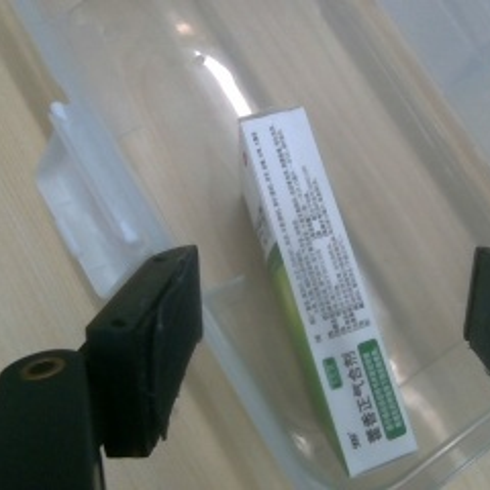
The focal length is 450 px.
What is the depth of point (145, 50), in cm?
28.0
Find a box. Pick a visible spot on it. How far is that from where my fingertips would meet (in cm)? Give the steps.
Where the fingertips would meet: at (328, 270), depth ≈ 11.2 cm
Box: at (295, 215), depth ≈ 17.0 cm
Ahead = object depth − fingertip depth = 17.0 − 11.2 = 5.8 cm
Right of the fingertips ≈ -0.8 cm
Down from the fingertips ≈ -1.8 cm
Distance = √(ahead² + right² + down²) = √(5.8² + (-0.8)² + (-1.8)²) = 6.1 cm
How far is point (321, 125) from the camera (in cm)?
28.4
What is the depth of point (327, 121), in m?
0.285
